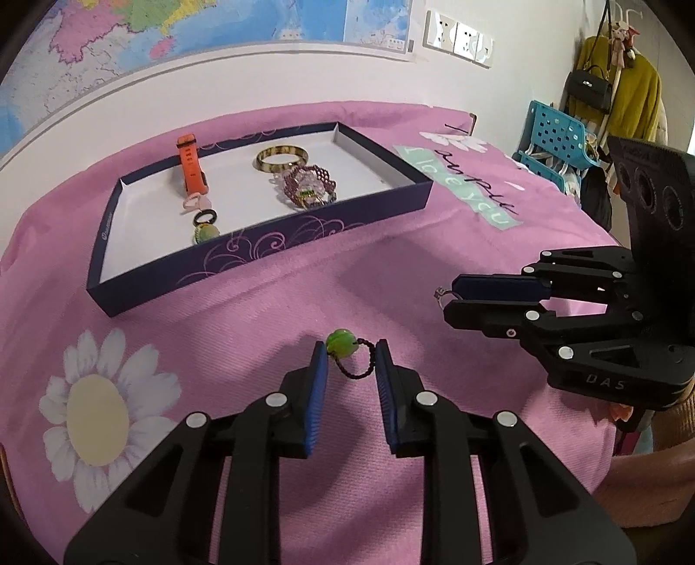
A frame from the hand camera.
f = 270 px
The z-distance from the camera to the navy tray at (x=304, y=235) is 194mm.
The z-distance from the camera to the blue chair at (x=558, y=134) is 597mm.
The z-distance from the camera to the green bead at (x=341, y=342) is 123mm.
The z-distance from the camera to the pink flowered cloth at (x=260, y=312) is 157mm.
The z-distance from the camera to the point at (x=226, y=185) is 246mm.
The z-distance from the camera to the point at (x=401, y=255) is 203mm.
